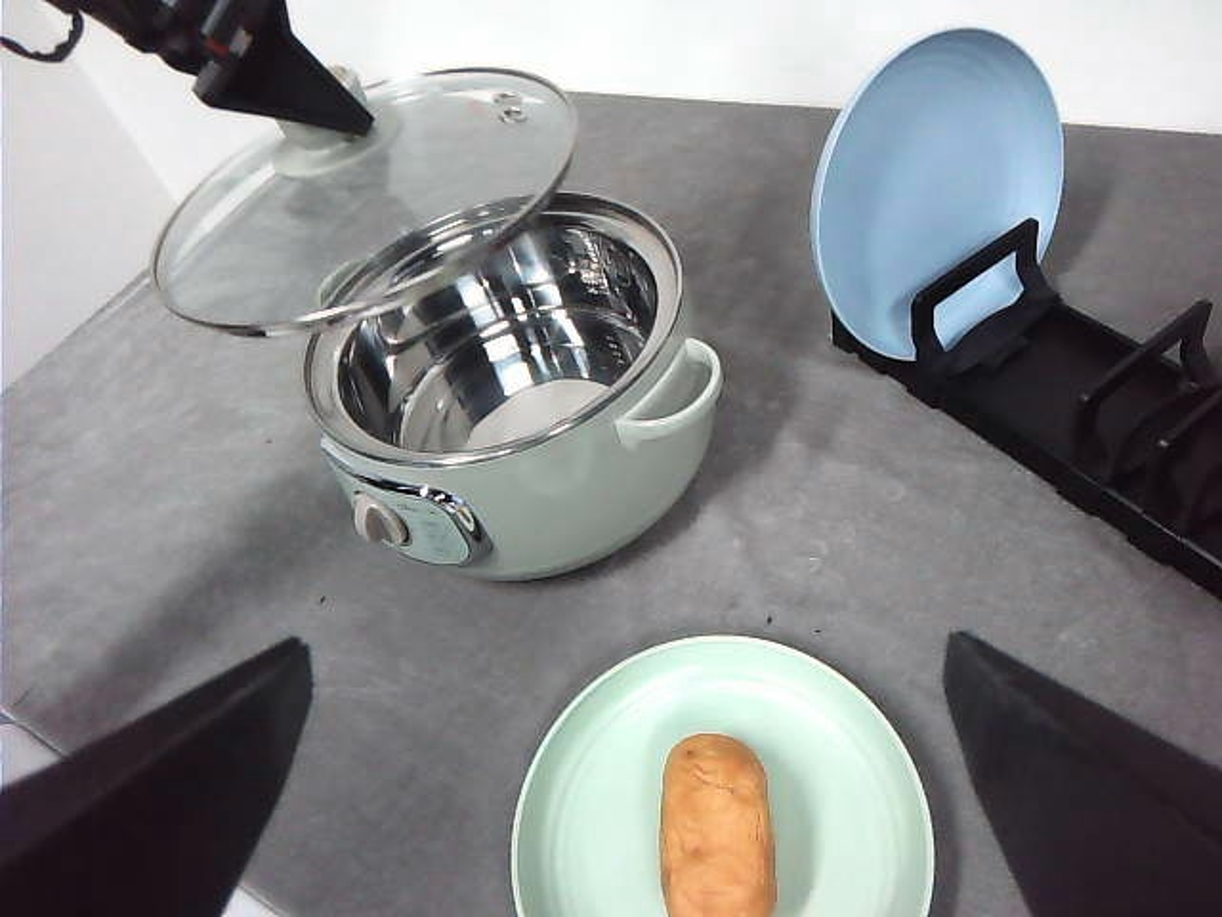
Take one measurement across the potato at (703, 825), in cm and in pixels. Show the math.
True span ≈ 4.9 cm
Opposite edges: (661, 825), (770, 825)
Apparent span = 770 - 661 = 109 px
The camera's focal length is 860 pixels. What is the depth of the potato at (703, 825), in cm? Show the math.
Depth = focal length · true span / apparent span = 860 · 4.9 / 109 = 38.7 cm
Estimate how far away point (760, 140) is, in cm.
82.0
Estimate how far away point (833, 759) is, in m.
0.437
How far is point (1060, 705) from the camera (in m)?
0.099
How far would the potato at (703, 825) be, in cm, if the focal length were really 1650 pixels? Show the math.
Depth = focal length · true span / apparent span = 1650 · 4.9 / 109 = 74.2 cm
